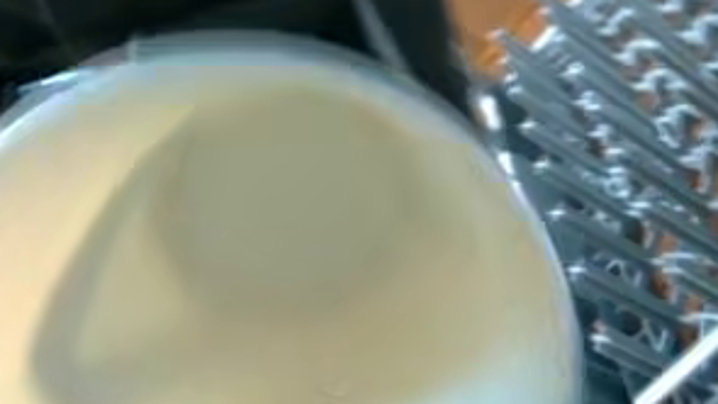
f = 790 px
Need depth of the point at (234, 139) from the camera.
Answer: Roughly 12.9 cm
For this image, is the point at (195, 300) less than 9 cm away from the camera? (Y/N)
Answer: N
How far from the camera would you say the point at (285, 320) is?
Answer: Roughly 13.9 cm
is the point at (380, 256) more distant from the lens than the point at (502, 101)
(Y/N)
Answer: N
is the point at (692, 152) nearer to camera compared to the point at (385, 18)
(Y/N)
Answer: N
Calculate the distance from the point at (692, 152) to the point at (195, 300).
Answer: Roughly 45.1 cm
